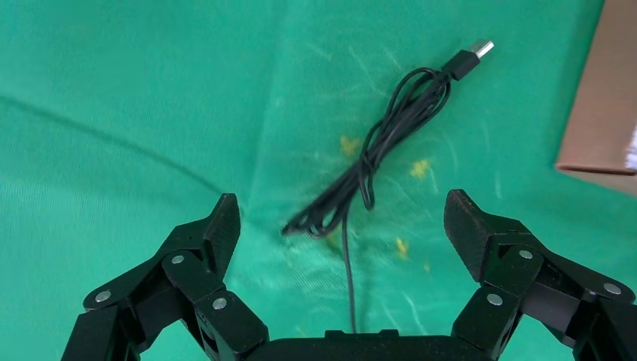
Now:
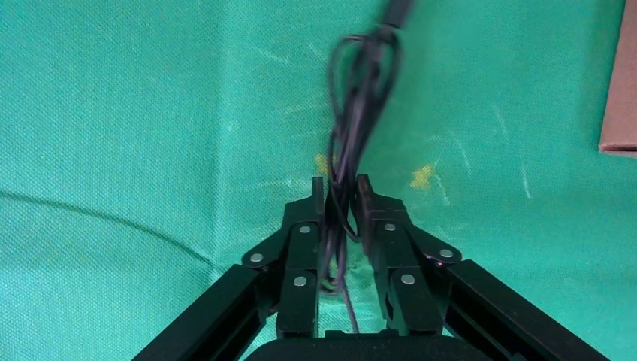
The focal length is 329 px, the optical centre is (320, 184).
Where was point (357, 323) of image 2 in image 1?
[352, 281]
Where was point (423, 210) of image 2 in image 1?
[417, 194]
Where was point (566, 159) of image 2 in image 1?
[530, 172]
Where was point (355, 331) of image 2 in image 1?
[350, 288]
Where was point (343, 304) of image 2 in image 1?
[343, 263]
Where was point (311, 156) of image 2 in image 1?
[337, 137]
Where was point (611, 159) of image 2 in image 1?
[563, 178]
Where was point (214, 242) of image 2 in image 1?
[249, 196]
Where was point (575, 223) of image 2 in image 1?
[531, 225]
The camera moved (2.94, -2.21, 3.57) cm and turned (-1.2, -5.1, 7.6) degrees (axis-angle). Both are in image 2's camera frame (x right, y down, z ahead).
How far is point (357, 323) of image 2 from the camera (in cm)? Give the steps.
Same point in image 1: (352, 281)
Lens distortion: small
Corrected for the turn = (352, 281) rotated by (1.2, 5.1, -7.6) degrees = (394, 268)
Parallax in y = 268 - 323 = -55 px
Pixels from centre = 268 - 184 = 84 px
Depth = (focal length * move down - pixels from centre * move ahead) / parallax = (329 * (-2.21) - 84 * 3.57) / (-55) = (-727.09 - 299.88) / (-55) = -1026.97 / (-55) = 18.7 cm
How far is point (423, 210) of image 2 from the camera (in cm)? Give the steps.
Same point in image 1: (417, 194)
Lens distortion: small
Corrected for the turn = (417, 194) rotated by (1.2, 5.1, -7.6) degrees = (450, 172)
Parallax in y = 172 - 210 = -38 px
Pixels from centre = 172 - 184 = -12 px
Depth = (focal length * move down - pixels from centre * move ahead) / parallax = (329 * (-2.21) - (-12) * 3.57) / (-38) = (-727.09 - (-42.84)) / (-38) = -684.25 / (-38) = 18.0 cm
